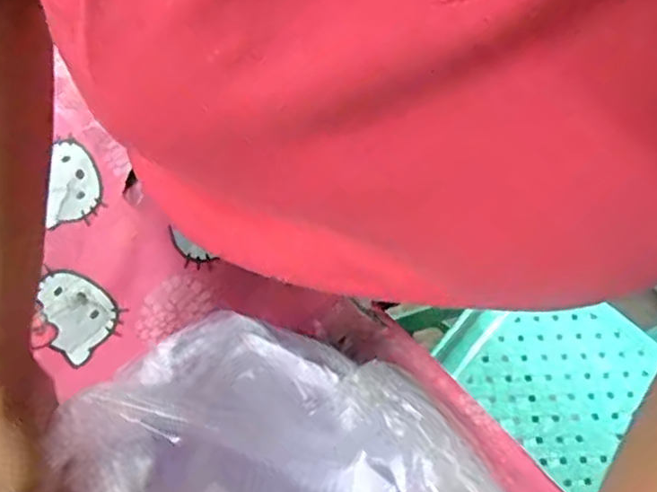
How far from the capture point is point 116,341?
1.835 ft

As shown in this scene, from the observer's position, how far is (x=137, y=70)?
0.224m

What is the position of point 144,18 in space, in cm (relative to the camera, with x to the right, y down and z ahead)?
(-5.9, -7.2, 21.3)

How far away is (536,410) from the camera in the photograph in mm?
752

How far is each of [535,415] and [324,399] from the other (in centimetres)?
34.6

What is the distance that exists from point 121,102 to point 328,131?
0.246ft

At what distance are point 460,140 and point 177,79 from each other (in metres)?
0.094

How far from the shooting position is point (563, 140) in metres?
0.229

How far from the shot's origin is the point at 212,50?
21.5cm

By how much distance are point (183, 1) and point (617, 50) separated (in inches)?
4.84

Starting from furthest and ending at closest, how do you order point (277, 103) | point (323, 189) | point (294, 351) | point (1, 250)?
point (294, 351), point (1, 250), point (323, 189), point (277, 103)

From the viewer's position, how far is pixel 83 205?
0.594 meters

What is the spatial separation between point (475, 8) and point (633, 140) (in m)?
0.067

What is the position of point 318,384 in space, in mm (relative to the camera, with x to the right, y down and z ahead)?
(-9, 97, 481)

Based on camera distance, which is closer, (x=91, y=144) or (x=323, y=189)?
(x=323, y=189)

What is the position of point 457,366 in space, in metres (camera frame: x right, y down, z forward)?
(0.130, 0.128, 0.758)

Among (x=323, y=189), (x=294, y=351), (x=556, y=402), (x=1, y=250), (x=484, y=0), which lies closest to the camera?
(x=484, y=0)

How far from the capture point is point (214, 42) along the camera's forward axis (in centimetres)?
21.3

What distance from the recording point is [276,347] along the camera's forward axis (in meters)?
0.475

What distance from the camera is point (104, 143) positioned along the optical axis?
61.3 cm

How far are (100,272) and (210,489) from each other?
0.716 feet

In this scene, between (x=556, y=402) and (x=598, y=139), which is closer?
(x=598, y=139)
